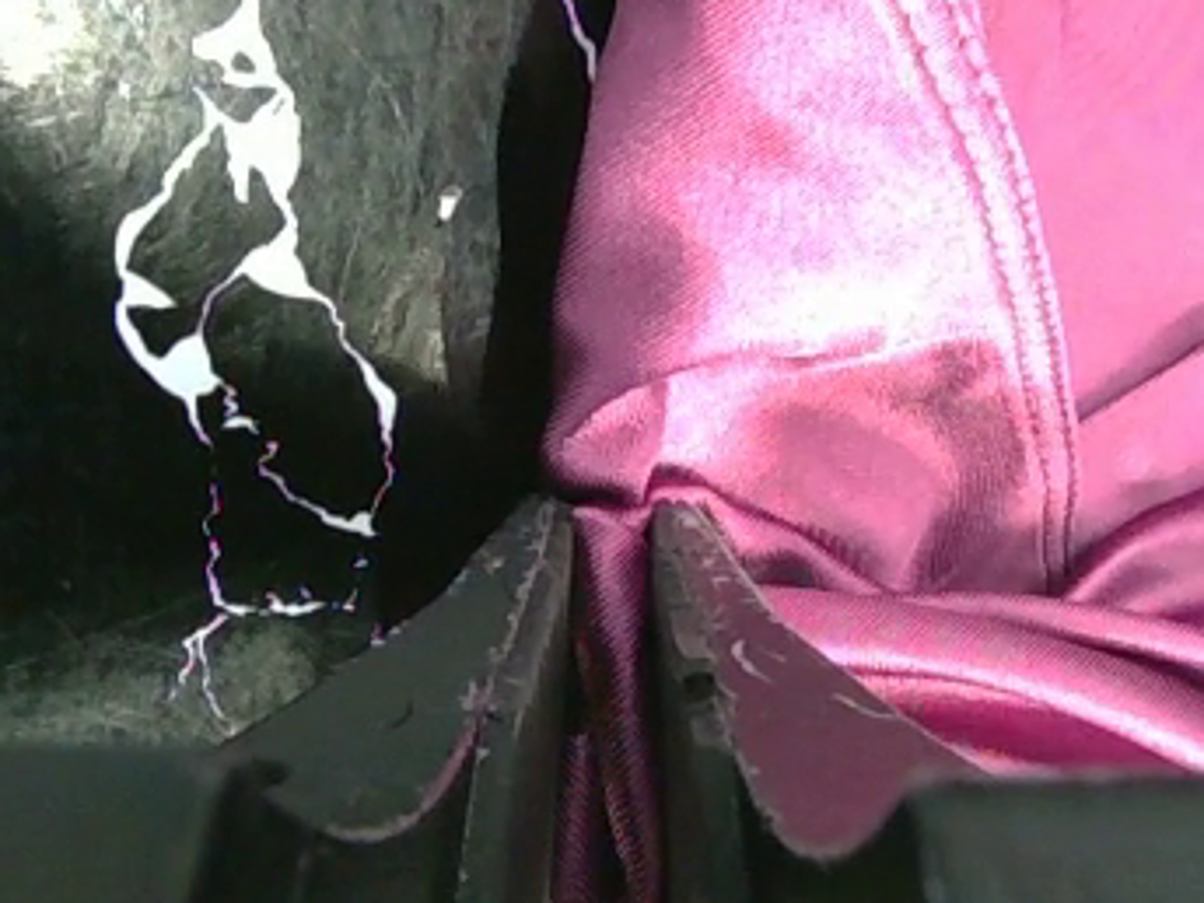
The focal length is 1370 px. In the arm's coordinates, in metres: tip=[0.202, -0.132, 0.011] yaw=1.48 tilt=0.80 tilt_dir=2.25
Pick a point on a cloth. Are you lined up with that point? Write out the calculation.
Cloth: pixel (1125, 43)
Where the gripper would land if it went straight down: (569, 507)
Offset right in the picture ~ 0.091 m
Offset up in the picture ~ 0.046 m
Picture right, in the arm's axes = (cos(yaw), sin(yaw)) = (cos(1.48), sin(1.48)) = (0.091, 0.996)
Picture up, in the arm's axes = (-sin(yaw), cos(yaw)) = (-0.996, 0.091)
Move = offset right * picture right + offset up * picture up = 0.091 * (0.091, 0.996) + 0.046 * (-0.996, 0.091) = (-0.038, 0.095) m
Goal = tip + move = (0.202, -0.132) + (-0.038, 0.095) = (0.164, -0.037) m
Length of the move = sqrt((-0.038)**2 + 0.095**2) = 0.102 m
Lined up (within 0.02 m)? 0.102 >= 0.02, so no
